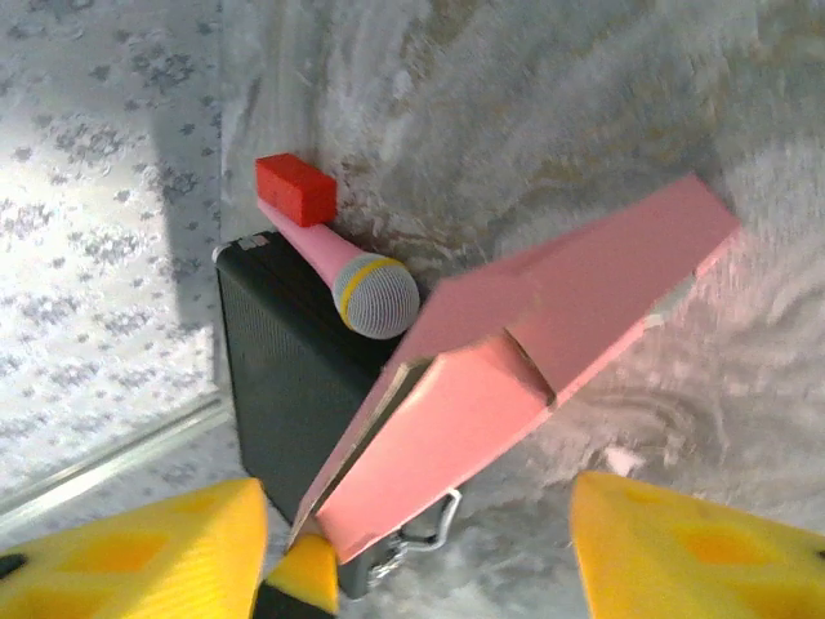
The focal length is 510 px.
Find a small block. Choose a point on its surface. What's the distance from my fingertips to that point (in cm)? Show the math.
Where the fingertips would meet: at (419, 500), depth ≈ 9.3 cm
Small block: at (294, 190), depth ≈ 34.0 cm
Forward = object depth - fingertip depth = 34.0 - 9.3 = 24.7 cm
Right of the fingertips ≈ -8.2 cm
Down from the fingertips ≈ -11.6 cm
Distance = sqrt(forward^2 + right^2 + down^2) = sqrt(24.7^2 + (-8.2)^2 + (-11.6)^2) = 28.5 cm
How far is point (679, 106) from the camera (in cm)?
18.4
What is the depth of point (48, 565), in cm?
6.3
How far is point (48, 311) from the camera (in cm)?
49.6
